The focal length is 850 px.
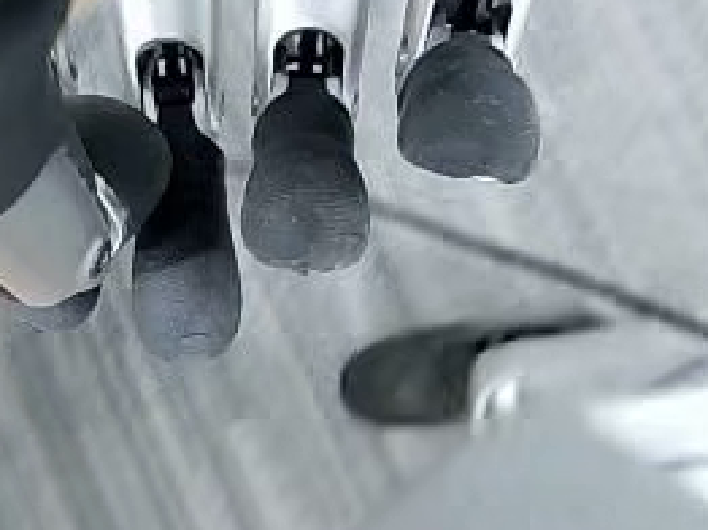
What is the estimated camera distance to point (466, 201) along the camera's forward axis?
62.3cm

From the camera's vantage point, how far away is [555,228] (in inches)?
24.27

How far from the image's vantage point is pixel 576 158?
2.017 ft

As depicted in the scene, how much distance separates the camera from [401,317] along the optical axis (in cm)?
63.0

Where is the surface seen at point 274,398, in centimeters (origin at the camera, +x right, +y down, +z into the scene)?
(-6.0, 10.0, 64.3)

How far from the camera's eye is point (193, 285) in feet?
0.383

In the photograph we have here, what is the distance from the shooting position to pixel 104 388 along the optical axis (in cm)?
66.0

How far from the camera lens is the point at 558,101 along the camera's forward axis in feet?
2.014

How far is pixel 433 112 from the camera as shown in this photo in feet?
0.446

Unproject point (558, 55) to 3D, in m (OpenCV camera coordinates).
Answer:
(0.131, -0.141, 0.614)

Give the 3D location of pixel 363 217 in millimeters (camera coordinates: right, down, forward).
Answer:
(1, -7, 130)

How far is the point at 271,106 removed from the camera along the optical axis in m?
0.138
